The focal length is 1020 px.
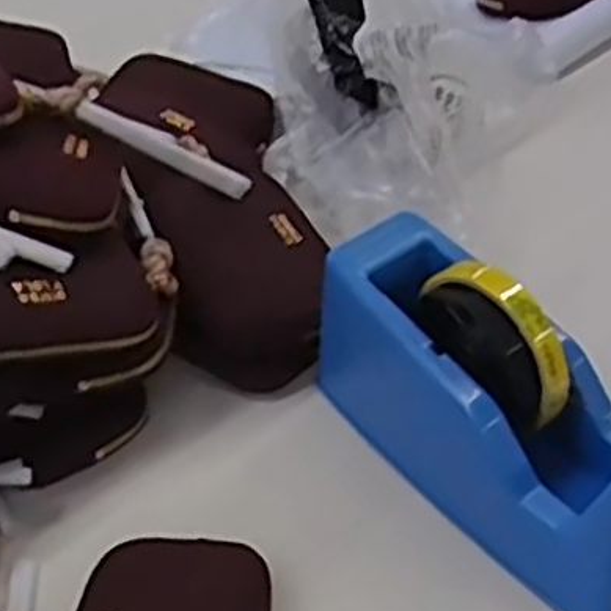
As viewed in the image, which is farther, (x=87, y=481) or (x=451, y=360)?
(x=87, y=481)

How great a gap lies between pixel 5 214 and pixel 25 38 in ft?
0.924

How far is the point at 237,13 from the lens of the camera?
2.482 feet

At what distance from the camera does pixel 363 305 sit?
0.468m

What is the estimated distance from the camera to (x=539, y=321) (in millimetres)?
427

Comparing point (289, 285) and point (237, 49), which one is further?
point (237, 49)

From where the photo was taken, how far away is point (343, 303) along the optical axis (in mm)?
484

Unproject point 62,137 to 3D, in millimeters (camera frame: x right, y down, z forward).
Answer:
(-118, -81, 516)

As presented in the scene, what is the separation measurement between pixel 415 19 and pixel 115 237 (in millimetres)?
309

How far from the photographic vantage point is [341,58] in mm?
609

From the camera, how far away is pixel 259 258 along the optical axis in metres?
0.548

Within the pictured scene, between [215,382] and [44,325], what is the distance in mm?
122

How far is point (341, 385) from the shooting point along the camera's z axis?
0.525 metres

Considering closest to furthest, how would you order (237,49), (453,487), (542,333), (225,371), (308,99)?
1. (542,333)
2. (453,487)
3. (225,371)
4. (308,99)
5. (237,49)

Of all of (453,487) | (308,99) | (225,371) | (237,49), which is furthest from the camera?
(237,49)

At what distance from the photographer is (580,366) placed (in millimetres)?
451

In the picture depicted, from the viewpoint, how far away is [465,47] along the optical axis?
68.8 cm

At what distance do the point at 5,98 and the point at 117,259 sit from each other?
0.297 ft

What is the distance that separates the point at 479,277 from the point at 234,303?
5.82 inches

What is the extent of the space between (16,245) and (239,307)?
0.399ft

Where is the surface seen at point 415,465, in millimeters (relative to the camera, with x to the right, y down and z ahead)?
(54, 79, 492)

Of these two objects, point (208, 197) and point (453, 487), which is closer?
point (453, 487)

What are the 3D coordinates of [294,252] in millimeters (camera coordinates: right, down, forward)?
(-5, -28, 554)
